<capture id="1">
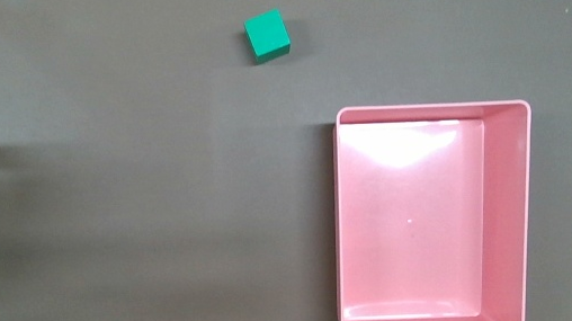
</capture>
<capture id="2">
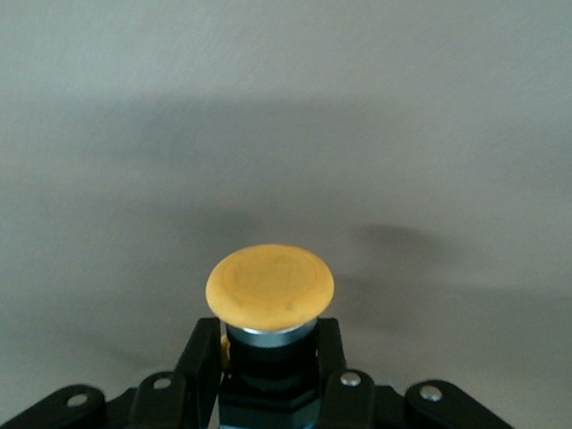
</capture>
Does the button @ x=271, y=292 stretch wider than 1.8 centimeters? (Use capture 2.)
Yes.
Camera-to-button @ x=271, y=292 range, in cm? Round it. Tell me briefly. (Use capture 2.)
14 centimeters.
